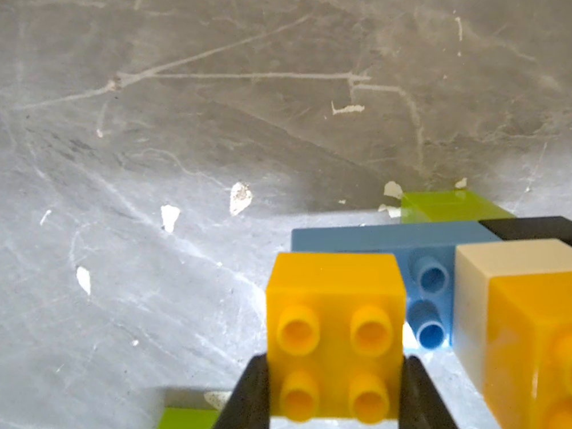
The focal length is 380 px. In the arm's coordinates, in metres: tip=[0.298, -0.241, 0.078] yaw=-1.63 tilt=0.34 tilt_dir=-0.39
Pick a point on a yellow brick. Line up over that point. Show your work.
Yellow brick: at (334, 292)
Spot straight below the gripper: (327, 378)
Error right in the image ≈ 0.001 m
Error up in the image ≈ 0.025 m
Image right, in the arm's axes = (cos(yaw), sin(yaw)) = (cos(-1.63), sin(-1.63)) = (-0.059, -0.998)
Image up, in the arm's axes = (-sin(yaw), cos(yaw)) = (0.998, -0.059)
Move = error right × image right + error up × image up = 0.001 × (-0.059, -0.998) + 0.025 × (0.998, -0.059) = (0.025, -0.002) m
Goal = tip + move = (0.298, -0.241) + (0.025, -0.002) = (0.323, -0.243) m
Length of the move = √(0.025² + (-0.002)²) = 0.025 m
Already lined up (within 0.02 m)? 0.025 ≥ 0.02, so no
